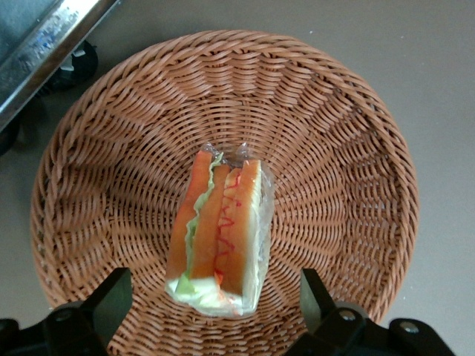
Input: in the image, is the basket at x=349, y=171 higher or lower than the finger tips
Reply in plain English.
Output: In the image, the basket at x=349, y=171 appears higher than the finger tips.
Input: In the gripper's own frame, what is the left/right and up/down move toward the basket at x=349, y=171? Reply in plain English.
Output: The sideways and vertical offset from the gripper's axis to the basket at x=349, y=171 is 11.2 centimetres right and 4.5 centimetres up.
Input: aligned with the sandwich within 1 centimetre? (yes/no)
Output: no
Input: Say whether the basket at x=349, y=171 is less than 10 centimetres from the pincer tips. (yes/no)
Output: no
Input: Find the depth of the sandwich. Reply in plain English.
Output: The range from the camera to the sandwich is 16.0 centimetres.
